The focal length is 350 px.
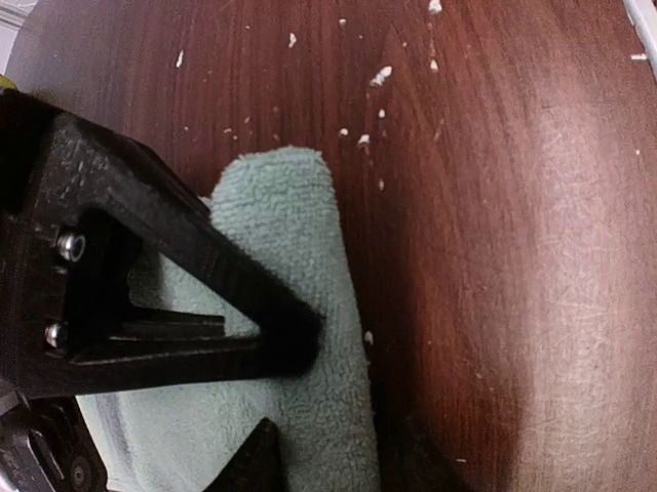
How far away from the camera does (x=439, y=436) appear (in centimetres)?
9.1

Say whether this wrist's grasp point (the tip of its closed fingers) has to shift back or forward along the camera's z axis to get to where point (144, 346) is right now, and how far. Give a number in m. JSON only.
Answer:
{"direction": "back", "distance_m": 0.023}

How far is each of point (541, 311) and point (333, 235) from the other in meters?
0.059

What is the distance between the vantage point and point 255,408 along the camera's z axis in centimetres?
8.5

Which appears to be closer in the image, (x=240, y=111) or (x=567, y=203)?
(x=567, y=203)

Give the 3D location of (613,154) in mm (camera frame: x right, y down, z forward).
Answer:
(77, -29, 72)

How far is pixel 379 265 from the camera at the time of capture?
99mm

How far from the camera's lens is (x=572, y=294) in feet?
0.255

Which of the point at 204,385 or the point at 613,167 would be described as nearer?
the point at 613,167

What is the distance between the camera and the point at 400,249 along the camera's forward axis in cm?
9.7

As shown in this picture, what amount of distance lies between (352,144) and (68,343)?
95mm

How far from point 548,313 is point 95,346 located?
0.115 m

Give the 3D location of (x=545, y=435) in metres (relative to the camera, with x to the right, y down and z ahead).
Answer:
(0.061, 0.052, 0.079)

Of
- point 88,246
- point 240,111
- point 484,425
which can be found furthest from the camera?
point 240,111

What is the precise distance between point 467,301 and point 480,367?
0.019 m

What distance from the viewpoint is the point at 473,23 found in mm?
86

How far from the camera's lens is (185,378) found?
72mm

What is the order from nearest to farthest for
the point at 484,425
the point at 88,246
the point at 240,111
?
the point at 88,246 < the point at 484,425 < the point at 240,111

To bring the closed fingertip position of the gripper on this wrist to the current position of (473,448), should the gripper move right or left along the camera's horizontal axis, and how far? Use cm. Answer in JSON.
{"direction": "right", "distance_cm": 4.0}

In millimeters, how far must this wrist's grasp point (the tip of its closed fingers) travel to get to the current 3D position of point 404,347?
32

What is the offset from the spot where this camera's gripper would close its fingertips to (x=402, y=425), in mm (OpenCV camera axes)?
(19, -1, 2)

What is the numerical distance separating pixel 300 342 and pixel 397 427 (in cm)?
4.5

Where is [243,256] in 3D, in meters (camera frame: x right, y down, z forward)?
(-0.020, 0.000, 0.072)

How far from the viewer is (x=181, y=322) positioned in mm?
92

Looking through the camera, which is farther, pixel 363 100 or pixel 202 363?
pixel 363 100

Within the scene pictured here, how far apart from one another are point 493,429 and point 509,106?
0.094 meters

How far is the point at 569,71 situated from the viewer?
0.249 ft
